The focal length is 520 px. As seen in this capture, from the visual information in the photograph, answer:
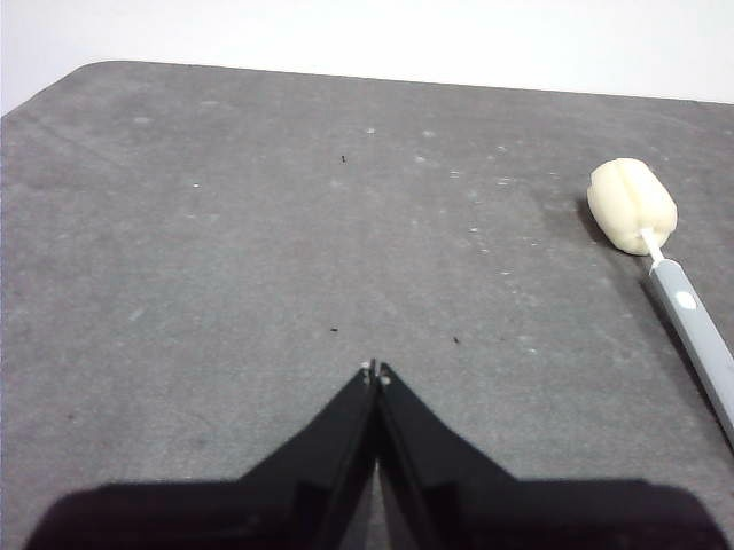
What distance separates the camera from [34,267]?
328 millimetres

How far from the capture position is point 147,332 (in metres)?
0.290

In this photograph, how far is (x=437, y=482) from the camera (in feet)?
0.253

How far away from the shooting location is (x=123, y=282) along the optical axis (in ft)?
1.061

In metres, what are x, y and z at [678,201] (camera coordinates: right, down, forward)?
(0.278, -0.069, 0.482)

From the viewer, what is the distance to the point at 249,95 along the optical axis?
0.614 meters

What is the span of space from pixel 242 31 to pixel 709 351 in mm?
629

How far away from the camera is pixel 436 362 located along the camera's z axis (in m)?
0.289

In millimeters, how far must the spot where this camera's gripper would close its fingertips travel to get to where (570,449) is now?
161

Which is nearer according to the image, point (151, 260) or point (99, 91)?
point (151, 260)

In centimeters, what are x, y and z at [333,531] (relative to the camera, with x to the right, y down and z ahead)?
(-0.6, 3.8, 7.8)

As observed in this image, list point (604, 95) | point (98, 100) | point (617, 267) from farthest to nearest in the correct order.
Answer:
point (604, 95), point (98, 100), point (617, 267)

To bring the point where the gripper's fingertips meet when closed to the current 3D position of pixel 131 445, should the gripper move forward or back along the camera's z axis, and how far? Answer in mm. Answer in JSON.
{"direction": "forward", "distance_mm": 100}

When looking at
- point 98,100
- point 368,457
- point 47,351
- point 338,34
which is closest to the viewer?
point 368,457

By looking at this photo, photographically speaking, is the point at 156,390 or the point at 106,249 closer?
the point at 156,390

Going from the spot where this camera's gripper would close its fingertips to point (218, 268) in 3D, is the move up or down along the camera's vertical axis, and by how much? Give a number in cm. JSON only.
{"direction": "up", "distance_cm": 3.2}

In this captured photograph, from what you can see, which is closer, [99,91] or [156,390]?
[156,390]

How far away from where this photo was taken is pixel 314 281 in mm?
339

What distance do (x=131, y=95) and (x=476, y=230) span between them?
0.426 metres

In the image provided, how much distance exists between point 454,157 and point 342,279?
23.6 centimetres

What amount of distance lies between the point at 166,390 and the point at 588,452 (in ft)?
0.680

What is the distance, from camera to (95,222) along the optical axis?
374 mm

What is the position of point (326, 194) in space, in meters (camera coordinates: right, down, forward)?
(-0.042, -0.069, 0.437)

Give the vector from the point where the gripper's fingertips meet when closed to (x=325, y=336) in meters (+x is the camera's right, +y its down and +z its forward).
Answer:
(-0.029, 0.008, 0.166)

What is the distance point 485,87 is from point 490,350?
51.8 cm

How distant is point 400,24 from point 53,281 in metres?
0.527

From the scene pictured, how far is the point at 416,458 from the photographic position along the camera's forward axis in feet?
0.278
